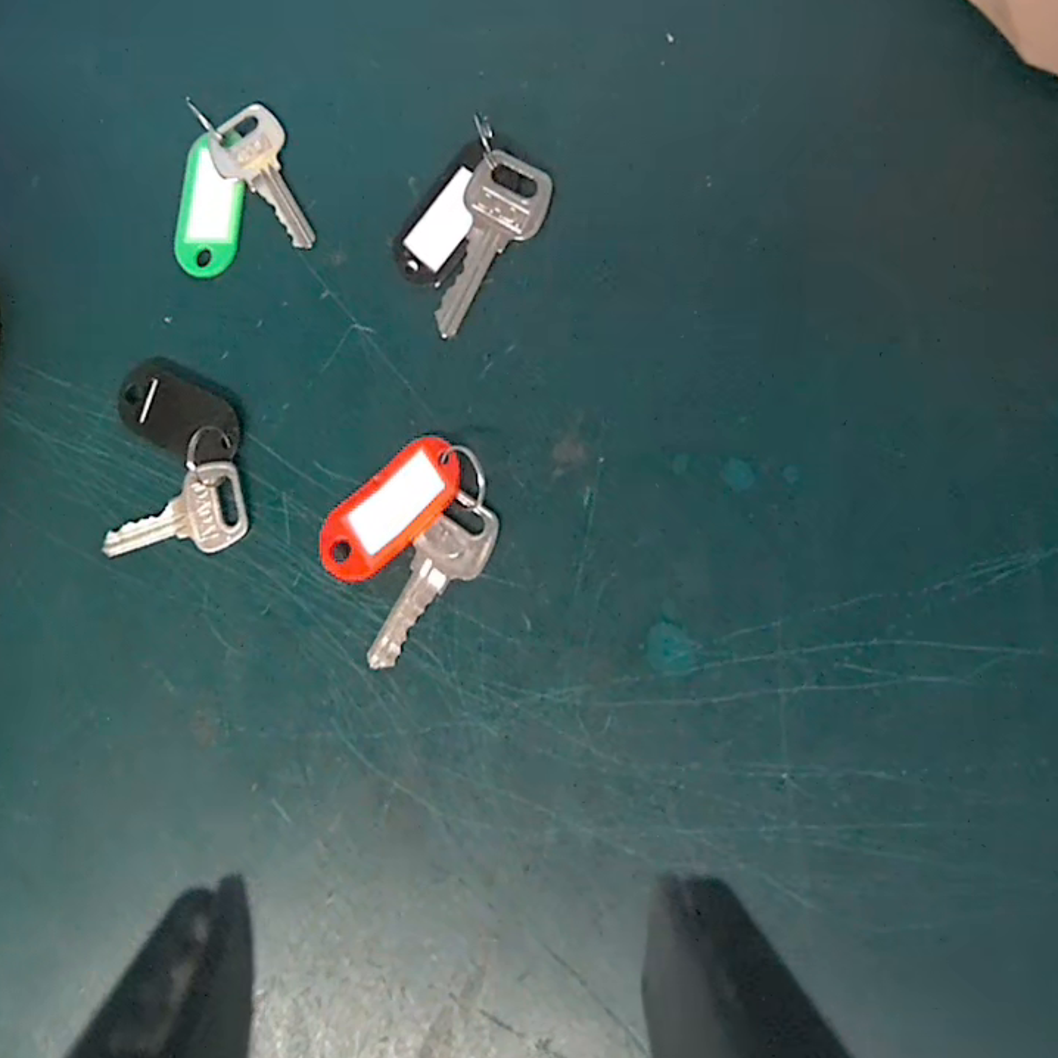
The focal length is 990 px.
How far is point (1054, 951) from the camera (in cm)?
22.0
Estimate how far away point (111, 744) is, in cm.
30.9
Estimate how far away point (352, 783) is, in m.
0.28
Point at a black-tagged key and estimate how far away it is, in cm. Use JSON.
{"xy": [168, 407], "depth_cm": 32.1}
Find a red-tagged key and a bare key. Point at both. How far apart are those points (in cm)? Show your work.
Red-tagged key: pixel (404, 498), depth ≈ 28.6 cm
Bare key: pixel (512, 192), depth ≈ 29.6 cm
Difference across the image ≈ 9.0 cm
Depth difference = 29.6 − 28.6 = 1.0 cm
Straight-line distance = √(difference across the image² + depth difference²) = √(9.0² + 1.0²) = 9.1 cm
